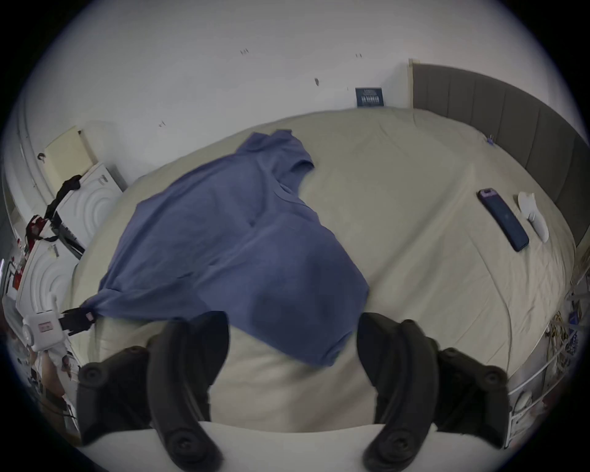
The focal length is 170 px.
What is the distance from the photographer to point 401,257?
0.606 feet

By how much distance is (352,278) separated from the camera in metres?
0.171

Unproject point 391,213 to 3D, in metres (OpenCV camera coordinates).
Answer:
(0.141, -0.034, 0.231)

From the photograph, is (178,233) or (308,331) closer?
(308,331)

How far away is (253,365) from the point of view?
0.142 metres

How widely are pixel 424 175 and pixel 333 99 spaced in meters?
0.846

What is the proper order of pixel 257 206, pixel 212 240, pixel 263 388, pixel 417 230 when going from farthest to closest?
1. pixel 257 206
2. pixel 212 240
3. pixel 417 230
4. pixel 263 388

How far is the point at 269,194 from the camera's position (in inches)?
11.06

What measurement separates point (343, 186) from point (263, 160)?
21.8 cm

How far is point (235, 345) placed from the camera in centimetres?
15.9

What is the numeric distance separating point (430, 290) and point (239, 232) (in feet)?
0.861

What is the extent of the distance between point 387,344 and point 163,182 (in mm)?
833

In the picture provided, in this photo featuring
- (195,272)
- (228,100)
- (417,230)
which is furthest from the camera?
(228,100)

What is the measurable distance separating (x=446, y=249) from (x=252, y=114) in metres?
1.061

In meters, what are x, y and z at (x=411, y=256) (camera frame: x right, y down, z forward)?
(0.142, 0.024, 0.182)

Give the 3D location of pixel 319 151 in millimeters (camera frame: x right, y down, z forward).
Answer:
(60, -208, 395)

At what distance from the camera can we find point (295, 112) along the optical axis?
2.747 feet

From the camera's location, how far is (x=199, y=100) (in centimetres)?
70.0

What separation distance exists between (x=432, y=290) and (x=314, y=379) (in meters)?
0.154

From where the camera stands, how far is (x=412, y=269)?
171mm

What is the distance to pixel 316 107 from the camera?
2.699ft

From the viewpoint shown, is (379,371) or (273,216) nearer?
(379,371)
